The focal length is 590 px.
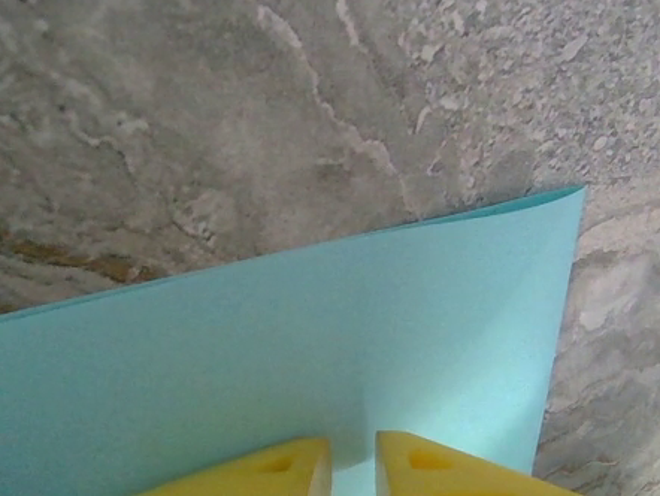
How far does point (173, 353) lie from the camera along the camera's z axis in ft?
0.229

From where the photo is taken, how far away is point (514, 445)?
4.84 inches

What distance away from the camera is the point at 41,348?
0.200ft

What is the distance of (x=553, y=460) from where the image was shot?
0.139 m

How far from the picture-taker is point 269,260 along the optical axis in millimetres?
73

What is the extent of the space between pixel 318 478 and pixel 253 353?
0.067 feet

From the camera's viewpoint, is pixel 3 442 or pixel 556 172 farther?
pixel 556 172

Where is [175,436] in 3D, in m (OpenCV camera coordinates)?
(-0.020, 0.024, 0.074)

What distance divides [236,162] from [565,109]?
0.058 metres

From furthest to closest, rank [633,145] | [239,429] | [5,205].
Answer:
[633,145]
[239,429]
[5,205]

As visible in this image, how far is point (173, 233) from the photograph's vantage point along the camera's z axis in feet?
0.215

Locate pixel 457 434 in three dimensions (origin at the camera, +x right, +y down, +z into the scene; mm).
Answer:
(24, 34, 109)

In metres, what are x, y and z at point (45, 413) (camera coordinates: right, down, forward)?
(-0.031, 0.018, 0.064)

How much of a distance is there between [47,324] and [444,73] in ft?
0.188

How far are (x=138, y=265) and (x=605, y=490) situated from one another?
156 mm

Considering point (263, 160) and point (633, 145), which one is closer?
point (263, 160)

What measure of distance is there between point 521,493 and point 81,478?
0.170ft

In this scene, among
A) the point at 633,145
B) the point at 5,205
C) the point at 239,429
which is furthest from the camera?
the point at 633,145

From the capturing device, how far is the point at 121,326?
65 millimetres

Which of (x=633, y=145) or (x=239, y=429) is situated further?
(x=633, y=145)

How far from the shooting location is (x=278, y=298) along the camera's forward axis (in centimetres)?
7.5

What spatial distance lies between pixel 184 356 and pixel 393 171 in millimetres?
36

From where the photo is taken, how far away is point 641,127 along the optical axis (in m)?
0.108
